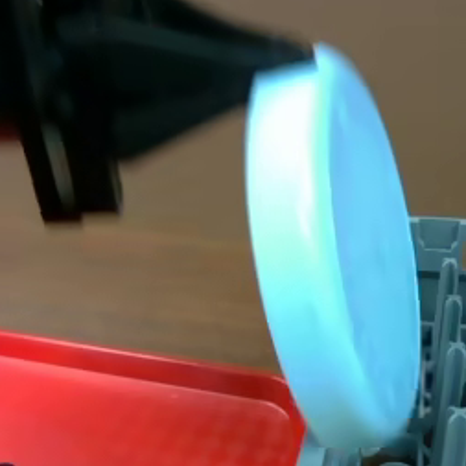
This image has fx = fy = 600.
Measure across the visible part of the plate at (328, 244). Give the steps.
Actual size ≈ 13.4 cm
Edge pixels: (302, 62), (366, 446)
Size in the image = √((366 - 302)² + (446 - 62)²) = 389 px
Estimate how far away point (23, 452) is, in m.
0.37
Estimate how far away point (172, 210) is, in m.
0.68
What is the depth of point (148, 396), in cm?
41.6
